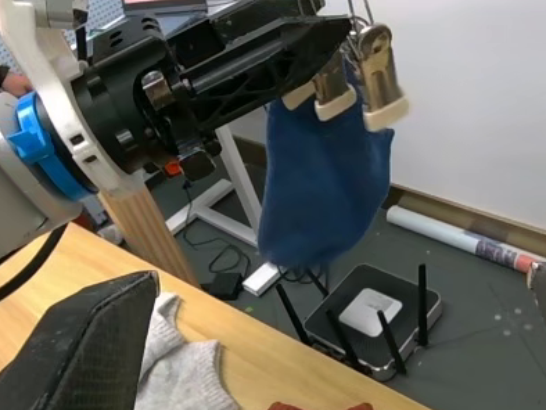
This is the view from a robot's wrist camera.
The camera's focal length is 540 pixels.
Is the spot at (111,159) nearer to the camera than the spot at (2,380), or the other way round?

The spot at (2,380)

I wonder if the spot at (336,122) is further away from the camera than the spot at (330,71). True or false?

True

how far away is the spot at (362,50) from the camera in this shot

21.6 centimetres

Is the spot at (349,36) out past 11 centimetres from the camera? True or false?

True

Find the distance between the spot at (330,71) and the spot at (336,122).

4.3 centimetres

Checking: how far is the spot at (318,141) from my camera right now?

28.2 centimetres

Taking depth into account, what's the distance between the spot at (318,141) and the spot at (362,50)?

7.3 centimetres

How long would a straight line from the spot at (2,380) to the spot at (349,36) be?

18.2 centimetres

